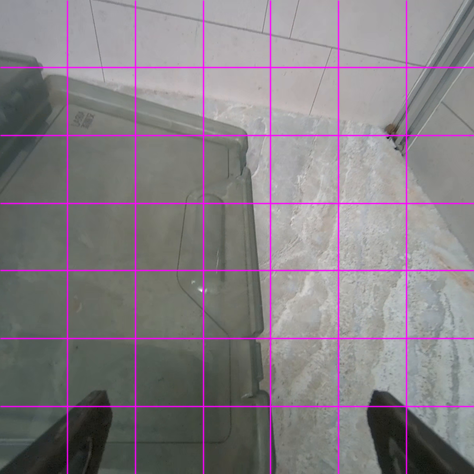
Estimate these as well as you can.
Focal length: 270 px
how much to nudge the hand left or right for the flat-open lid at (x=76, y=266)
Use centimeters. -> Looks like 10.8 cm left.
